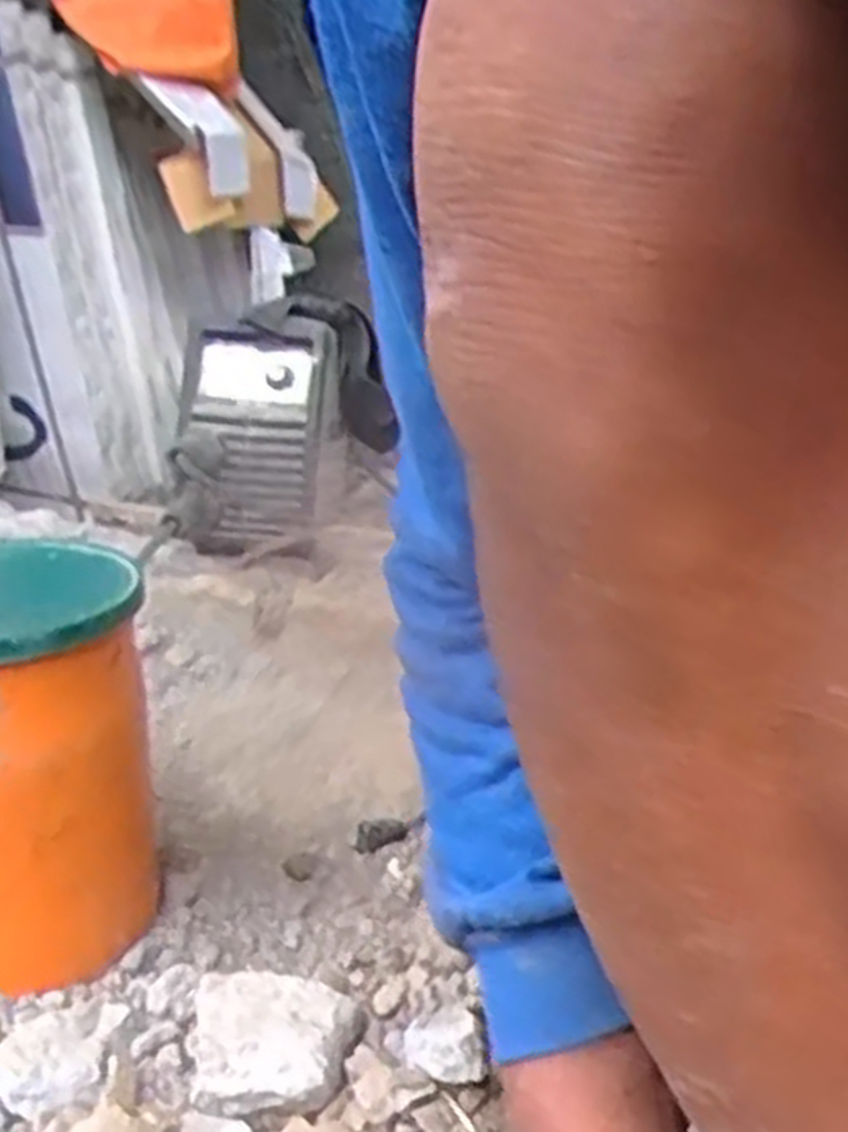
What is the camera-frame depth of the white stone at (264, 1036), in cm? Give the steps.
Opposite edges: (186, 1041), (358, 1041)
Physical span across the line of sight ~ 8.6 cm
Span in pixels = 358 - 186 = 172 px
Focal length ~ 1230 px
Distance = focal length * physical span / span in pixels = 1230 * 8.6 / 172 = 61.5 cm
